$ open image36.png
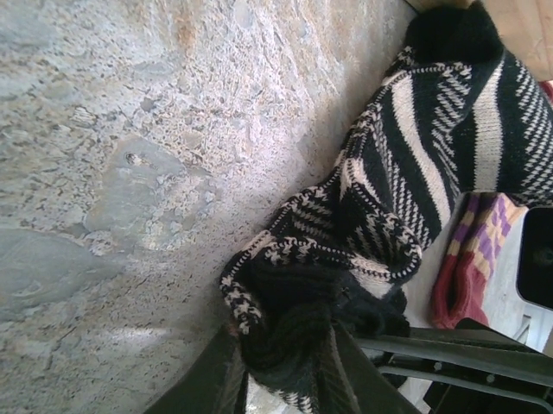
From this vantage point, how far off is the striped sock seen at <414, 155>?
12.2 centimetres.

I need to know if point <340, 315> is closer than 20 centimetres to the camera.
Yes.

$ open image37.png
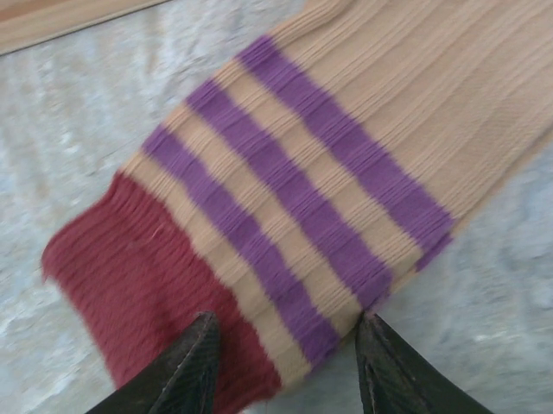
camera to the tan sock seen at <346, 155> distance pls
Depth: 10.0 centimetres.

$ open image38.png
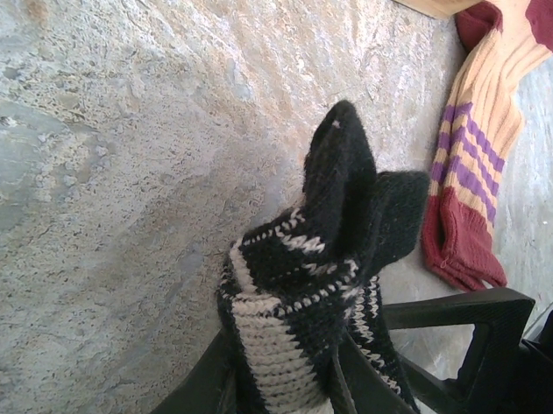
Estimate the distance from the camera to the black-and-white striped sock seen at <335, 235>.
It's roughly 6.1 centimetres from the lens.

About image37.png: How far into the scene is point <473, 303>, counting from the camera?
9.2 centimetres.

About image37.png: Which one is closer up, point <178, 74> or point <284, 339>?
Point <284, 339>.

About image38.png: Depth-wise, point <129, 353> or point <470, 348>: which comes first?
Going with point <129, 353>.

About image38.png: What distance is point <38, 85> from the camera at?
The camera is 8.4 centimetres from point <38, 85>.

